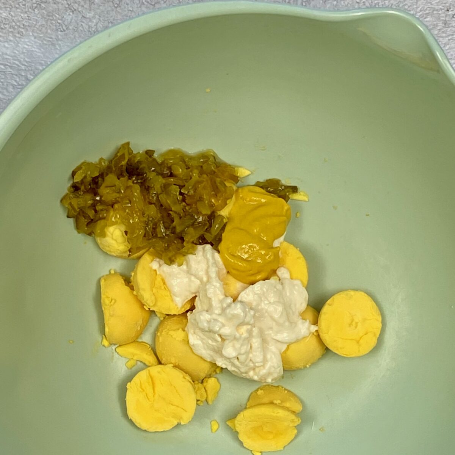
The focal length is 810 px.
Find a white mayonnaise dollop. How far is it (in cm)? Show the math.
Pixel: (239, 320)
Opposite edges: (153, 261), (286, 345)
Apparent size = √((286 - 153)² + (345 - 261)²) = 157 px
Physical size ≈ 7.6 cm
Depth = focal length × physical size / apparent size = 810 × 7.6 / 157 = 39.2 cm
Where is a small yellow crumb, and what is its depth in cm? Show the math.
Pixel: (211, 388)
Opposite edges: (211, 377), (211, 403)
Apparent size = 403 - 377 = 26 px
Physical size ≈ 1.3 cm
Depth = focal length × physical size / apparent size = 810 × 1.3 / 26 = 40.5 cm
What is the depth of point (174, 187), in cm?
39.2
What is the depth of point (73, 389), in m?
0.395
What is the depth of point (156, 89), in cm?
38.6
